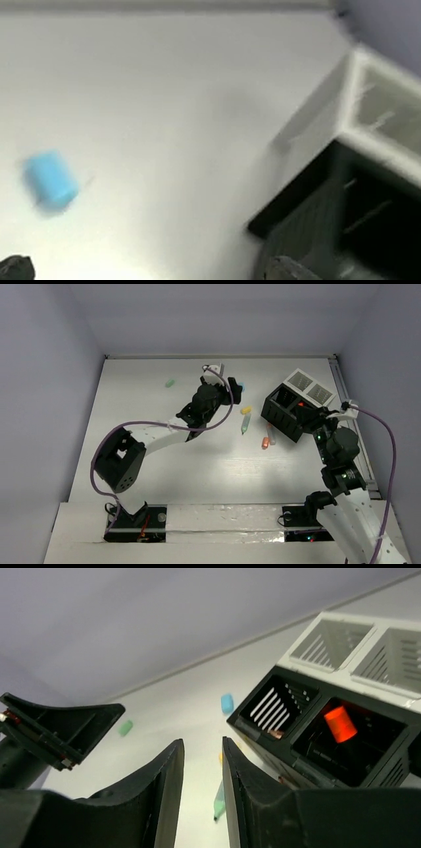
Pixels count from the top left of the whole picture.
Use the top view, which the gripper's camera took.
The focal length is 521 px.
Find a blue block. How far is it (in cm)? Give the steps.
Pixel: (50, 180)
Opposite edges: (37, 155), (66, 207)
Size in the image = sqrt((66 - 37)**2 + (207 - 155)**2) = 60 px
Physical size ~ 4.4 cm
Depth = focal length * physical size / size in the image = 521 * 4.4 / 60 = 38.2 cm
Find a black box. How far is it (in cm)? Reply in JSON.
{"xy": [302, 231], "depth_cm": 32.2}
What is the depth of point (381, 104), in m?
0.415
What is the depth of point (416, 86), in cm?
40.0
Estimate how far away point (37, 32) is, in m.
0.471
